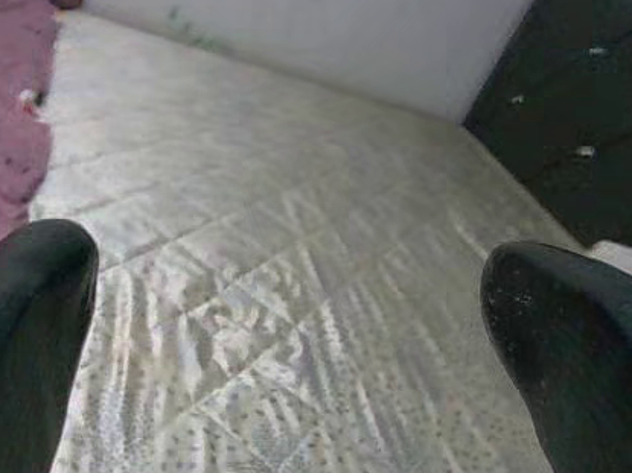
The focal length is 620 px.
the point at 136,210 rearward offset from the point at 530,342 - 68.5 cm
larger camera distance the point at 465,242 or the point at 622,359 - the point at 465,242
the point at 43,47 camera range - 101.5 cm
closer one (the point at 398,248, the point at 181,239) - the point at 181,239
